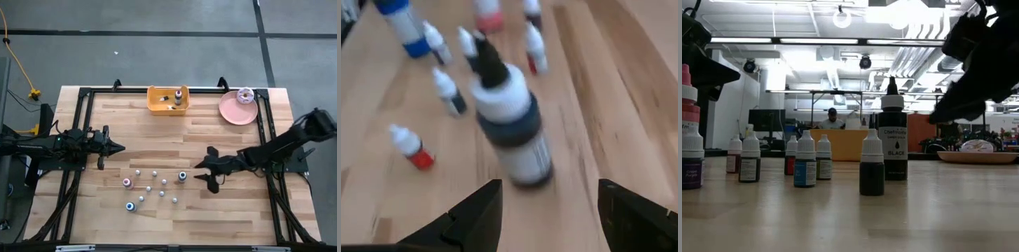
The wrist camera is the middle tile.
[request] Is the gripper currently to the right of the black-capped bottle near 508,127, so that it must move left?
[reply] Yes
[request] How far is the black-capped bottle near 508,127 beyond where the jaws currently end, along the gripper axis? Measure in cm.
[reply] 3.0
